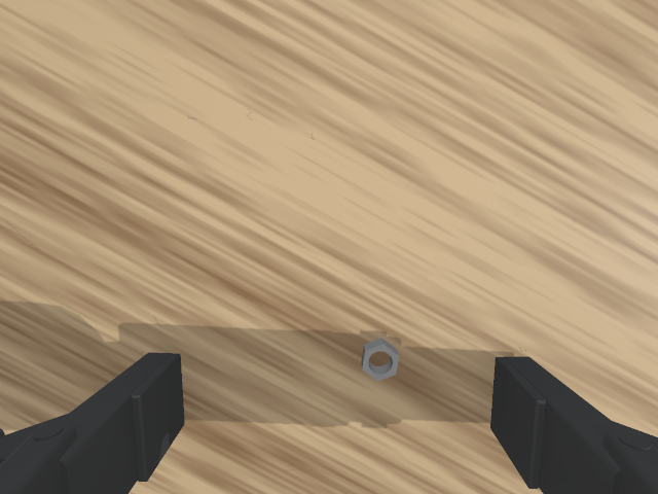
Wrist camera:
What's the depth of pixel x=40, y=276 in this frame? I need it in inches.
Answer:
4.4
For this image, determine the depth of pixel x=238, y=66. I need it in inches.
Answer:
4.0
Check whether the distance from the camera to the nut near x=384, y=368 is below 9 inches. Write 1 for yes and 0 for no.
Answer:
1
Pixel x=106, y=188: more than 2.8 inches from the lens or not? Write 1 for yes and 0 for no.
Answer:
1
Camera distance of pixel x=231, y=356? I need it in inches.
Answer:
4.4
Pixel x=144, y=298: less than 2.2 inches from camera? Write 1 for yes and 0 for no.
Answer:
0
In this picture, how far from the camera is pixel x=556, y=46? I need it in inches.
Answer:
3.9
